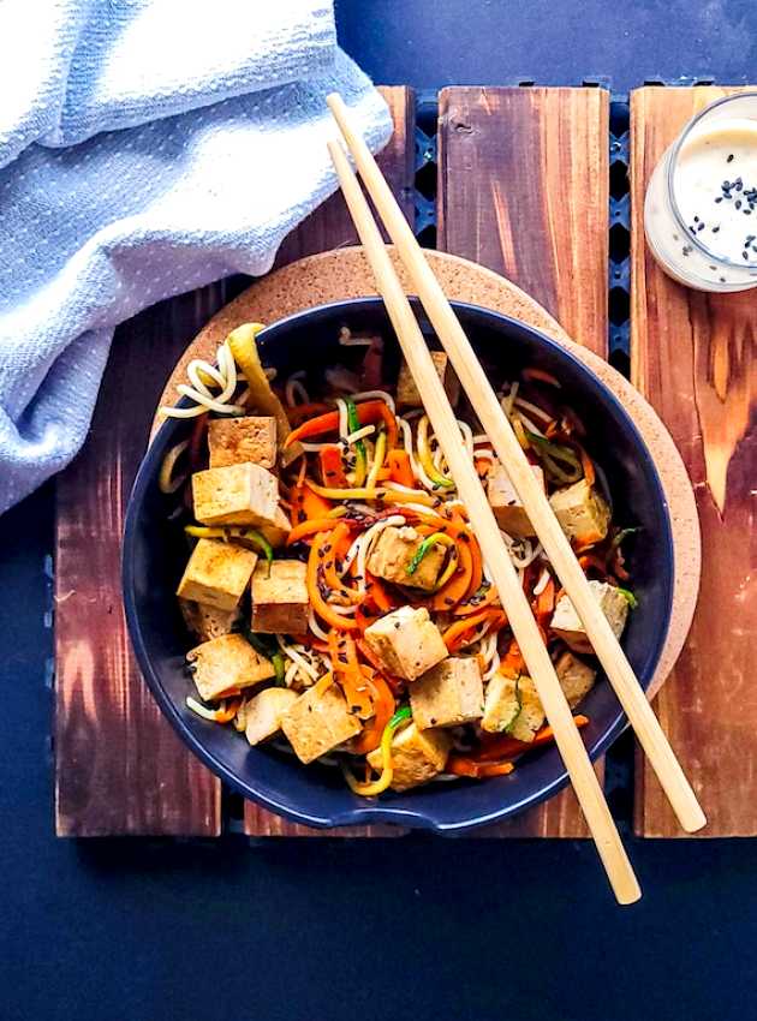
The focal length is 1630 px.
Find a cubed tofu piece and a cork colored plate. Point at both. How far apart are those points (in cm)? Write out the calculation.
Cubed tofu piece: at (227, 667), depth ~ 48.6 cm
Cork colored plate: at (499, 299), depth ~ 51.6 cm
Gap across the image ~ 14.0 cm
Depth gap = 51.6 - 48.6 = 3.0 cm
Straight-line distance = sqrt(gap across the image**2 + depth gap**2) = sqrt(14.0**2 + 3.0**2) = 14.3 cm
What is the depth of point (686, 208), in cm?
51.5
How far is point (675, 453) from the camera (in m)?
0.52
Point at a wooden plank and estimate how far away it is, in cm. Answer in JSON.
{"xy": [534, 238], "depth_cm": 53.1}
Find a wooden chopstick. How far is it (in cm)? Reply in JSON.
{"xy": [490, 538], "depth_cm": 45.7}
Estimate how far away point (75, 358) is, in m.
0.53
